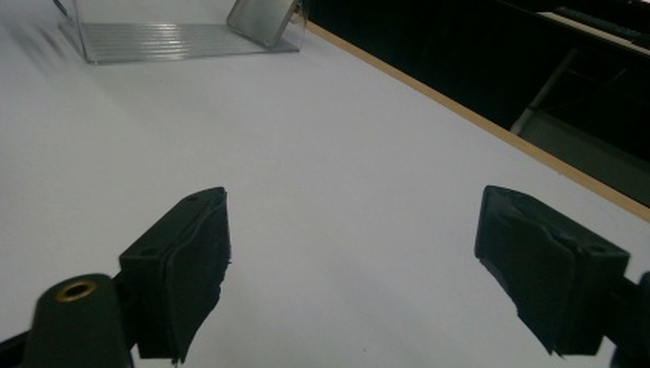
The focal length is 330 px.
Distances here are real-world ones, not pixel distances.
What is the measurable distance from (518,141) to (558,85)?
1224 mm

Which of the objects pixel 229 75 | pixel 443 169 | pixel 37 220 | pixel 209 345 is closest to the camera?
pixel 209 345

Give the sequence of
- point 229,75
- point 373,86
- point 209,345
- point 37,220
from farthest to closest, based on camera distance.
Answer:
point 373,86
point 229,75
point 37,220
point 209,345

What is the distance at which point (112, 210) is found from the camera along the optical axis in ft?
0.600

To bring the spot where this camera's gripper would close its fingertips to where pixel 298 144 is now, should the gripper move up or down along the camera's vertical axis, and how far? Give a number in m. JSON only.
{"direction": "up", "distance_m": 0.042}

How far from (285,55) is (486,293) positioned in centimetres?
34.9

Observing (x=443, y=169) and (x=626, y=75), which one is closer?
(x=443, y=169)

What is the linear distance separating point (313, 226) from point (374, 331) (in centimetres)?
7.3

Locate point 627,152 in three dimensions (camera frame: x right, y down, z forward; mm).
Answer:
(1256, -134, 1363)

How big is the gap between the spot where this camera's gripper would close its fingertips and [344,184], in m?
0.141

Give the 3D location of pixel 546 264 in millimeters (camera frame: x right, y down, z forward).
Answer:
(48, 17, 71)

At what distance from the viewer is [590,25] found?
1.134 metres

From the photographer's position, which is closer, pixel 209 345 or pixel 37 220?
pixel 209 345

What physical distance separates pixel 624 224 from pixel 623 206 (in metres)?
0.092

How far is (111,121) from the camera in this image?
24.0 centimetres

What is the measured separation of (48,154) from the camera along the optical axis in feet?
0.662

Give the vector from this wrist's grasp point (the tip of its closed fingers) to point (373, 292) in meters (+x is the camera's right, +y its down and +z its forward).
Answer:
(0.019, 0.052, 0.074)

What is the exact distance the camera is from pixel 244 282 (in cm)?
17.1

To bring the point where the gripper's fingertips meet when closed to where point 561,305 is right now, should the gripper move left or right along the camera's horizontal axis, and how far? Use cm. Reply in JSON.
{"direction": "right", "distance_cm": 4.0}

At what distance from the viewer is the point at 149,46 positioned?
342mm

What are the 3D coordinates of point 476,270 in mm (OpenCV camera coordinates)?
(101, 57, 220)

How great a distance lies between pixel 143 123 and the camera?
24.7 centimetres

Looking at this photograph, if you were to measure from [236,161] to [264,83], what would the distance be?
0.138 m

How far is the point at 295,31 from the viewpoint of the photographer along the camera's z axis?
0.439 meters

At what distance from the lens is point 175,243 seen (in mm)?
67

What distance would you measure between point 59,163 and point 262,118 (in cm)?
15.0

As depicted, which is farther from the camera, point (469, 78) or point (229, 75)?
point (469, 78)
